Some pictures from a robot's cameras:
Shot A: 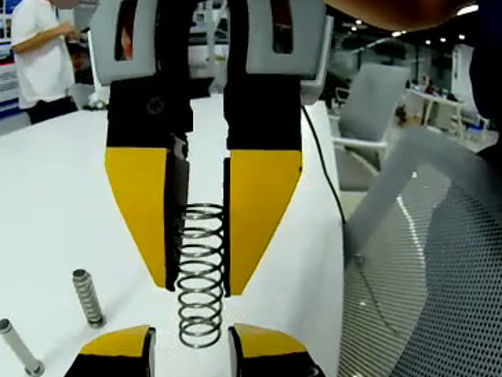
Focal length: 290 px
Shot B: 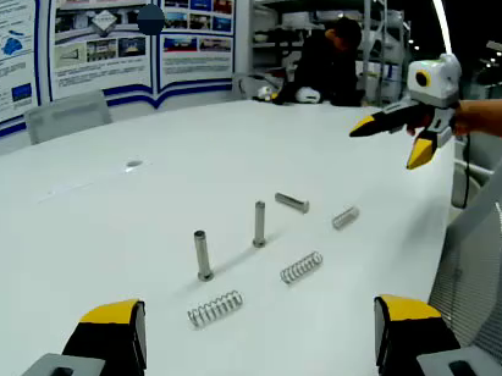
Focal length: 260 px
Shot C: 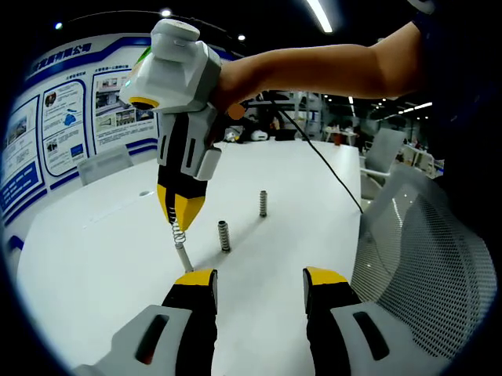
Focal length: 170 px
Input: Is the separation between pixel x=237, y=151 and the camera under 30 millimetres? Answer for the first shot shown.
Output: no
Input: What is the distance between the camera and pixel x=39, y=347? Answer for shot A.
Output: Its depth is about 165 millimetres.
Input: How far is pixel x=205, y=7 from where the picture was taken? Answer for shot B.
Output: Around 2068 millimetres.
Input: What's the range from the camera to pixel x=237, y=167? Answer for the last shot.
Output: That's 698 millimetres.
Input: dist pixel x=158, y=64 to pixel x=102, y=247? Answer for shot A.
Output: ~284 millimetres
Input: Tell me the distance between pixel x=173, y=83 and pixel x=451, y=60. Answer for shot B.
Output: Around 2345 millimetres, point to point.
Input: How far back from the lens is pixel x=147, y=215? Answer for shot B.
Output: It's roughly 366 millimetres from the lens.
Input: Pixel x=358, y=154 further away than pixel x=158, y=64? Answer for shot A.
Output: yes
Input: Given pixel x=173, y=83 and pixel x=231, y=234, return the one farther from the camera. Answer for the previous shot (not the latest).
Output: Pixel x=173, y=83 sits farther back.
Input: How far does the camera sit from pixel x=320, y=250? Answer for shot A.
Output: Depth: 334 millimetres.
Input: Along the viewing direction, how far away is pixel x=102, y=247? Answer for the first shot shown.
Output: 301 millimetres, roughly.
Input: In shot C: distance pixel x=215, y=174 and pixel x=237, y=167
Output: My estimate is 116 millimetres.
